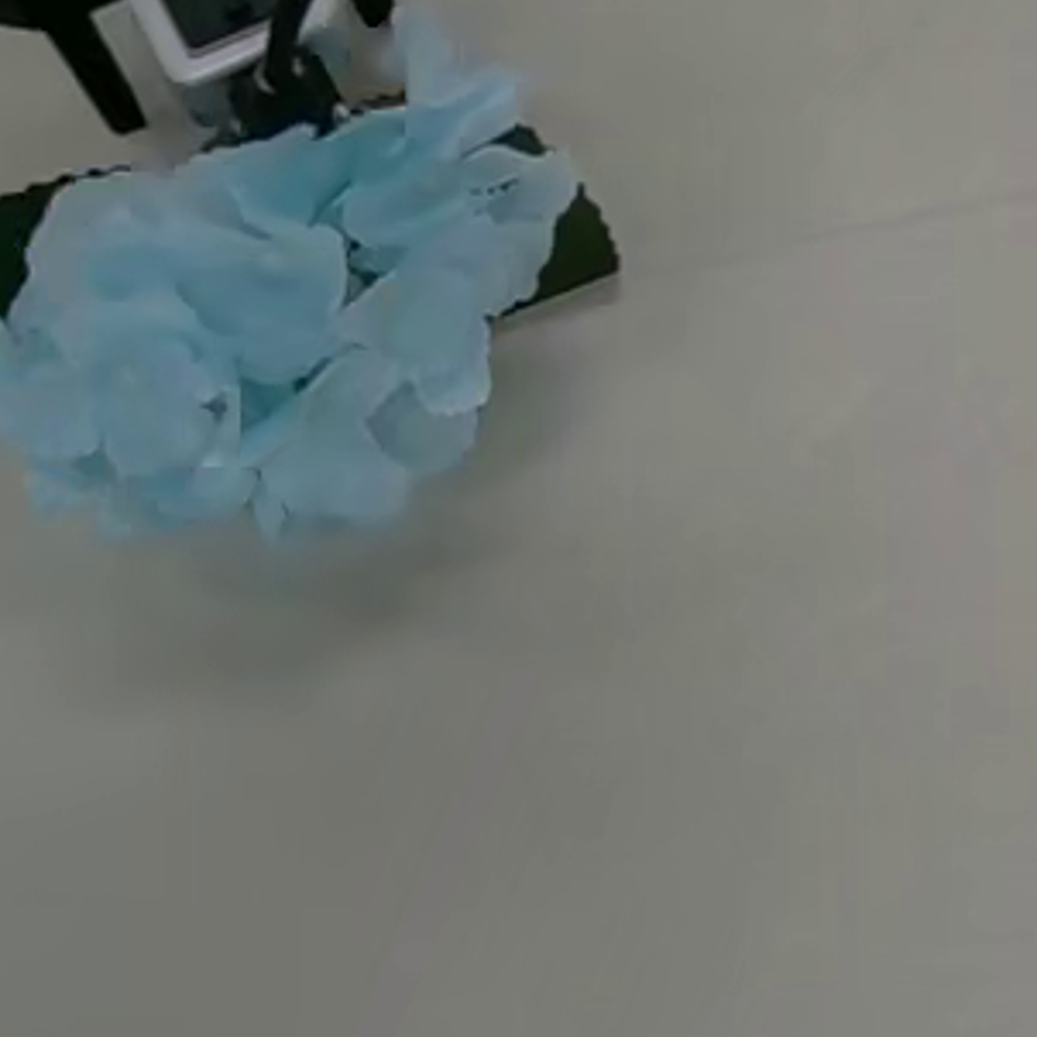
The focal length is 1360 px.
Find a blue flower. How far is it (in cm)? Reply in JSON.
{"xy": [259, 317], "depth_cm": 28.5}
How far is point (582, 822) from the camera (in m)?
0.339
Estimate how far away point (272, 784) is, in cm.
34.7
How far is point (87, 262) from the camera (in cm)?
27.1
